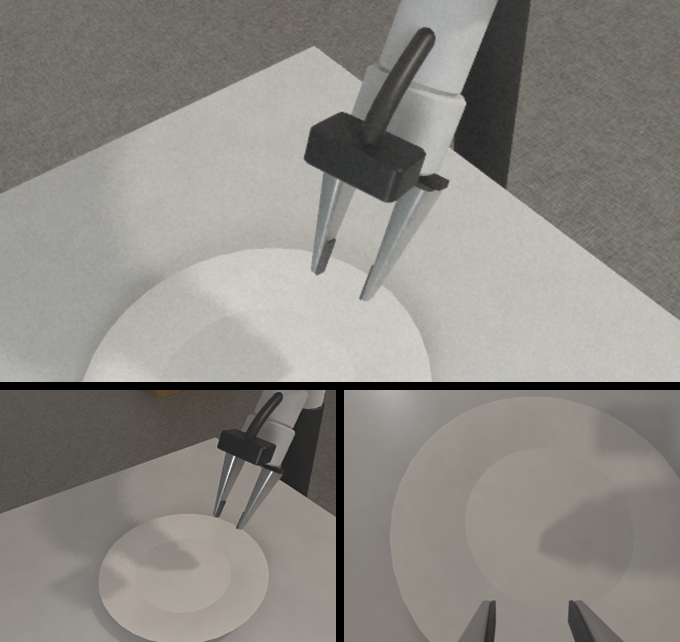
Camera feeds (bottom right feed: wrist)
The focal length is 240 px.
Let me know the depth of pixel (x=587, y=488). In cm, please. 22.3 cm
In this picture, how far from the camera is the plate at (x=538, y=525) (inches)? 8.0 in
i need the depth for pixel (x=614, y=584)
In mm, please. 193 mm
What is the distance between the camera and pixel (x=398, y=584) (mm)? 165 mm
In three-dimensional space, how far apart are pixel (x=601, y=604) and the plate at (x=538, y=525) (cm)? 8.0 cm
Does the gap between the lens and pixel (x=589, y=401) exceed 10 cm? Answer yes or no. yes
